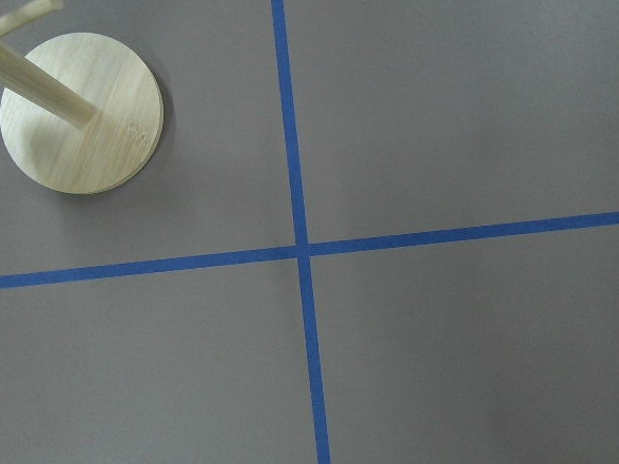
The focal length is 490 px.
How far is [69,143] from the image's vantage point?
1.266 feet

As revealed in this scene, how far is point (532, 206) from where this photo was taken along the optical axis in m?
0.393

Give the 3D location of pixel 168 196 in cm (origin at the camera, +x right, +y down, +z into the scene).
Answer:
(-11.3, -2.8, 39.6)

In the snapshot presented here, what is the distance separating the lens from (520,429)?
385mm

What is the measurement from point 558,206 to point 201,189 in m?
0.287

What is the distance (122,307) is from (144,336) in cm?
2.9

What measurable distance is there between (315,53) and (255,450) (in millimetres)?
322

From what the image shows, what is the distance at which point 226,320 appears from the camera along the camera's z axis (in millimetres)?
391

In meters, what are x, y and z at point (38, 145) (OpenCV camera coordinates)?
(-0.212, -0.068, 0.386)

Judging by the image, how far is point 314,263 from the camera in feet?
1.287

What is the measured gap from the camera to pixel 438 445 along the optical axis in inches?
15.14

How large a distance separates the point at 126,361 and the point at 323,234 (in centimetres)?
18.6

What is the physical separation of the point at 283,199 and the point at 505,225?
0.180 metres

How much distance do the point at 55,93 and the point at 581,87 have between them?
399mm

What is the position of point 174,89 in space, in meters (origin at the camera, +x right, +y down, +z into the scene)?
(-0.109, -0.116, 0.400)

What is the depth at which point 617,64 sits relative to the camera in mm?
397

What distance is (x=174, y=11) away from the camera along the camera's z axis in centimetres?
40.3

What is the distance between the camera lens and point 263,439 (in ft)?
1.266
